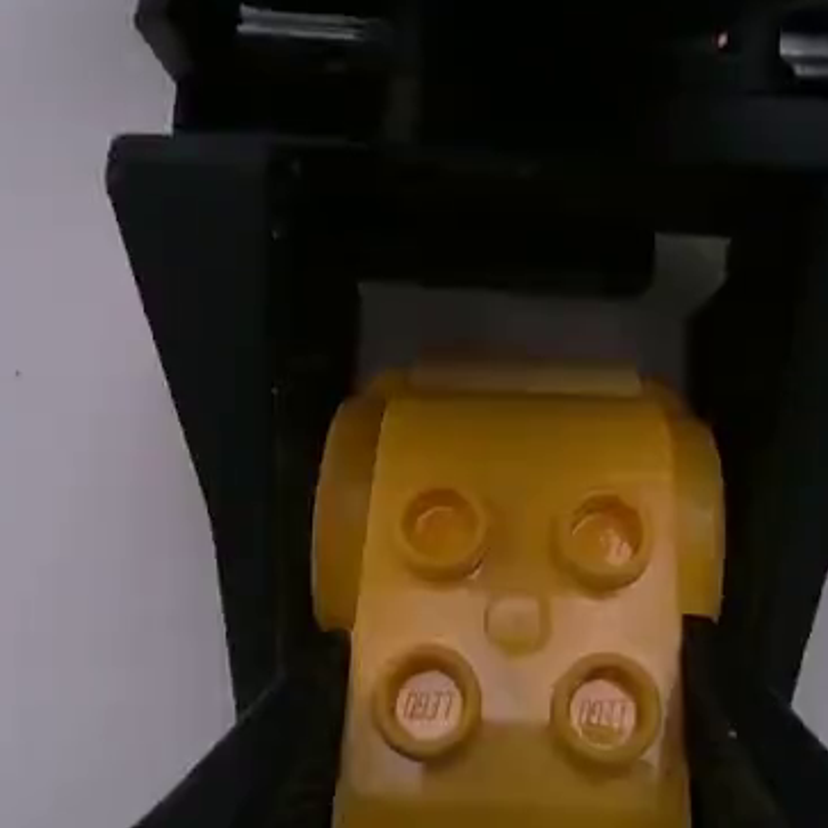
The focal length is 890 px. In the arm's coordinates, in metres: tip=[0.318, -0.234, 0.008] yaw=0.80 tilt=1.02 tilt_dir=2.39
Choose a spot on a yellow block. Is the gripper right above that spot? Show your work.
Yellow block: at (518, 528)
Spot straight below the gripper: (514, 671)
Error right in the picture ≈ 0.001 m
Error up in the picture ≈ 0.012 m
Picture right, in the arm's axes = (cos(yaw), sin(yaw)) = (cos(0.80), sin(0.80)) = (0.697, 0.717)
Picture up, in the arm's axes = (-sin(yaw), cos(yaw)) = (-0.717, 0.697)
Move = error right × picture right + error up × picture up = 0.001 × (0.697, 0.717) + 0.012 × (-0.717, 0.697) = (-0.008, 0.009) m
Goal = tip + move = (0.318, -0.234) + (-0.008, 0.009) = (0.310, -0.225) m
Distance to move = √((-0.008)² + 0.009²) = 0.012 m
Lined up (within 0.02 m)? 0.012 < 0.02, so yes
